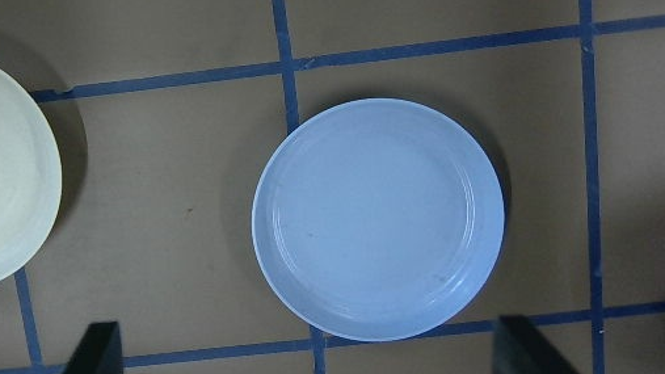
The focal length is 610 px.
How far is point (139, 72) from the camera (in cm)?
49.3
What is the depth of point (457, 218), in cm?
50.0
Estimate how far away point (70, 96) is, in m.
0.496
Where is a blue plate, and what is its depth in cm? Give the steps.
Pixel: (379, 201)
Endpoints: (252, 219), (503, 219)
Apparent size = 503 - 252 = 251 px
Physical size ~ 20.1 cm
Distance from the camera = focal length * physical size / apparent size = 610 * 20.1 / 251 = 48.8 cm
